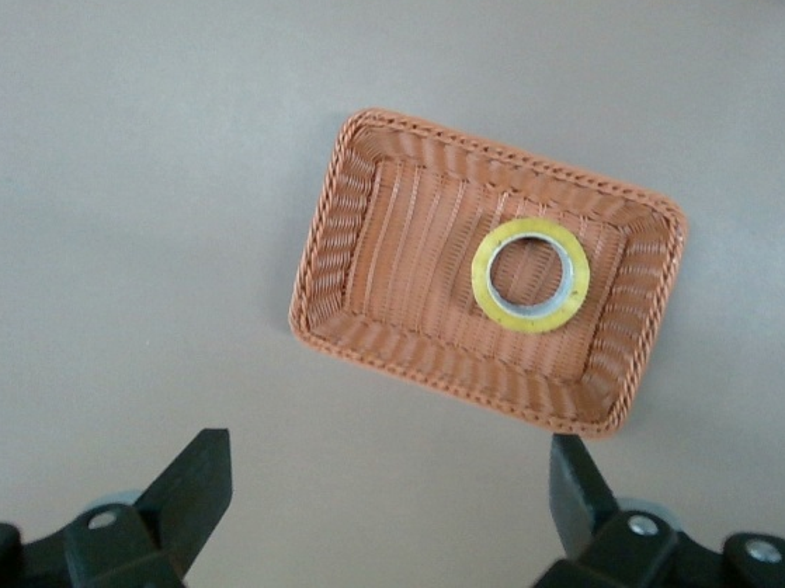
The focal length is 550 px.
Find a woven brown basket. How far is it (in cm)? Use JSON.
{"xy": [416, 191], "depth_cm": 58.2}
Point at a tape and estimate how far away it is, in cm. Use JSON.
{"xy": [541, 317], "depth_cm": 53.2}
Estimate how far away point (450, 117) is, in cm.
57.8
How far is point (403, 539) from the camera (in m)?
0.609
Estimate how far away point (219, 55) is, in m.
0.593
